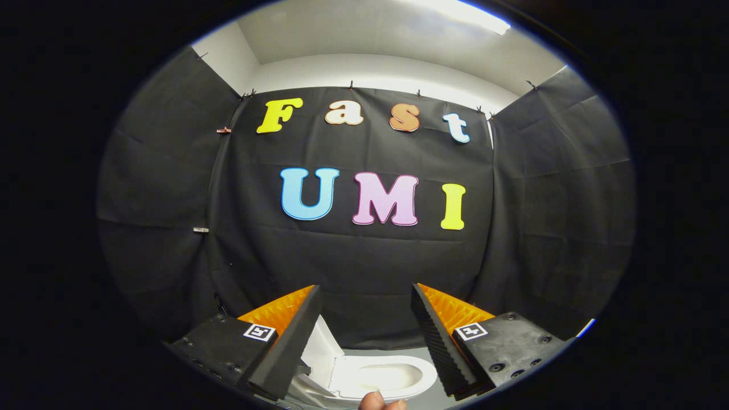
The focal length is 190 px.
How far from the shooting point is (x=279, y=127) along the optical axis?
36.06 inches

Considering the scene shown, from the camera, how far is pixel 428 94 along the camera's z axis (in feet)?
3.460

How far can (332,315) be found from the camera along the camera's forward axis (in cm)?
90.4

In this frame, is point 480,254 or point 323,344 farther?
point 480,254

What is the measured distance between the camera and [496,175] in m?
1.046

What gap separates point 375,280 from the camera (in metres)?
0.927

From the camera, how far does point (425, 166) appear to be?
3.317ft

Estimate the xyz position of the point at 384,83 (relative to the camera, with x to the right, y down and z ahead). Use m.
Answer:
(0.111, -1.062, 1.022)

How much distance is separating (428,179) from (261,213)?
37.11 inches

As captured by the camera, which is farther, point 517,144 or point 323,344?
point 517,144

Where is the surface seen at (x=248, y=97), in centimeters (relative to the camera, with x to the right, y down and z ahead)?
(-90.9, -99.5, 89.4)

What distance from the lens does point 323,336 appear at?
51.3 centimetres

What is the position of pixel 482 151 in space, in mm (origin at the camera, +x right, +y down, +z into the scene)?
(794, -494, 1065)

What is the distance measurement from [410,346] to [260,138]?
1.865 m

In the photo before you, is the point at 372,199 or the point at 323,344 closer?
the point at 323,344

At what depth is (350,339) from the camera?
92.9 cm

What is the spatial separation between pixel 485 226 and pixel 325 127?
1.202 metres

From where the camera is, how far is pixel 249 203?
864 mm

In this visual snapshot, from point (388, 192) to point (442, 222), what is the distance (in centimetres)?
37.0

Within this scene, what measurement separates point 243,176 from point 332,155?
0.535 metres

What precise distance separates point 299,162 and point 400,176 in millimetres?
554
